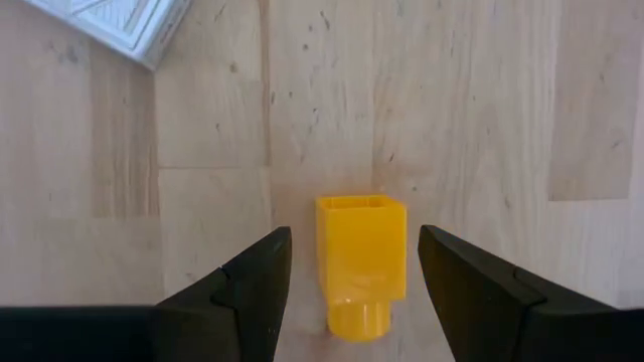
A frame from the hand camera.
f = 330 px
The yellow block lies roughly 1.5 cm from the fingertips.
